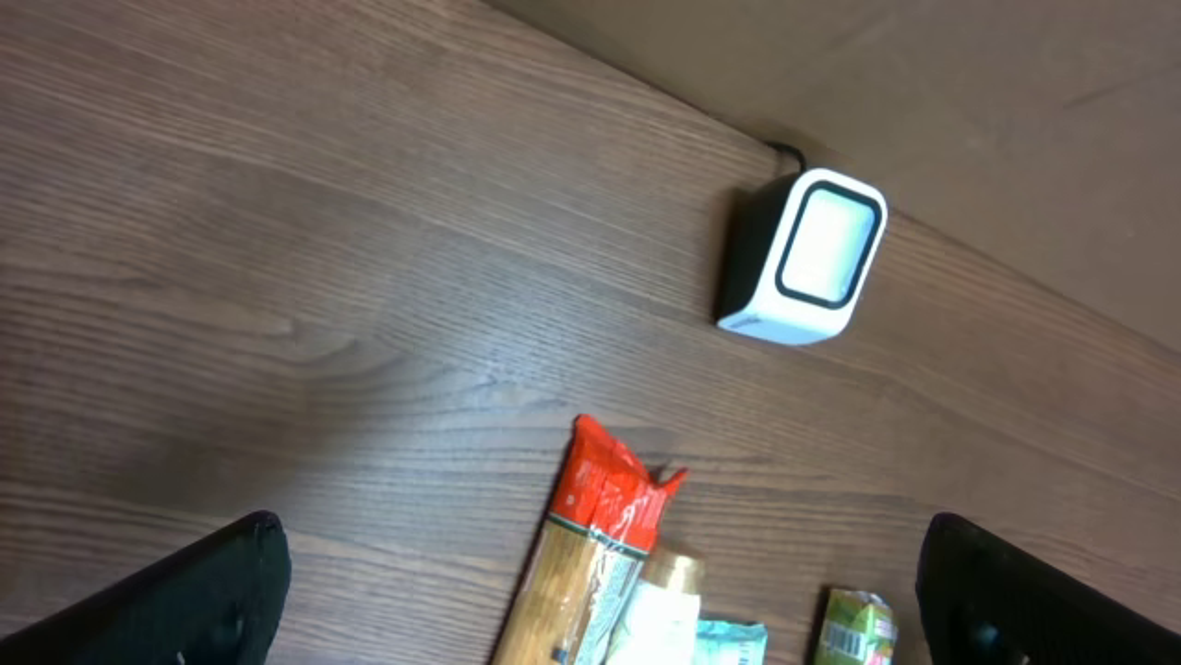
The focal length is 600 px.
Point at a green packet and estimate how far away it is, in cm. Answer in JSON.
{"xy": [858, 634], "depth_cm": 47.8}
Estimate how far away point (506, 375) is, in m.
0.421
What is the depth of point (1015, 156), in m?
0.448
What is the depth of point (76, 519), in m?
0.327
